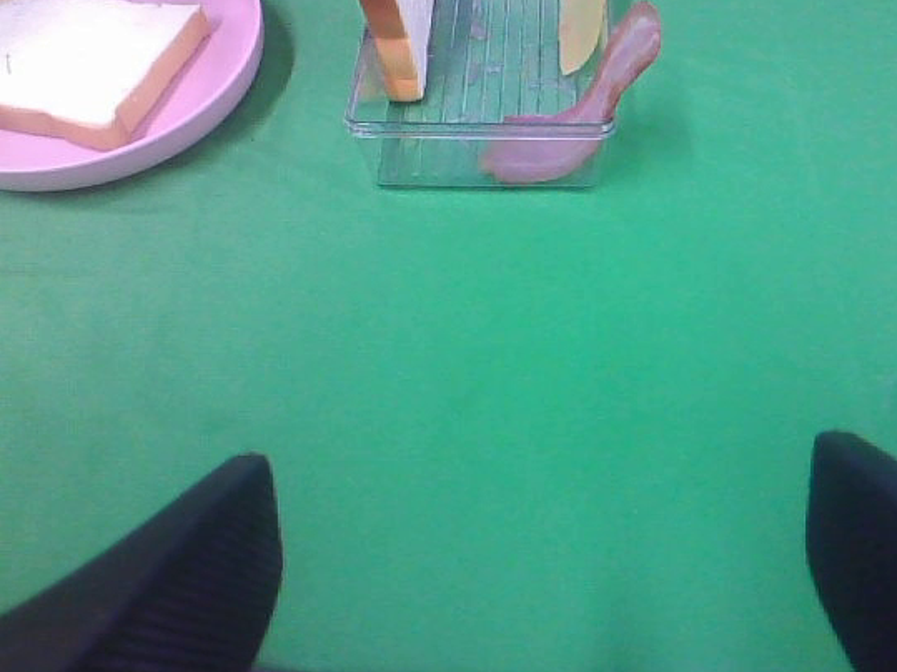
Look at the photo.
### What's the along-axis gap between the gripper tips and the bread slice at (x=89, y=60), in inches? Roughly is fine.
roughly 15 in

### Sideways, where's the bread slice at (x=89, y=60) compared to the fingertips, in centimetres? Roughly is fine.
left: 23 cm

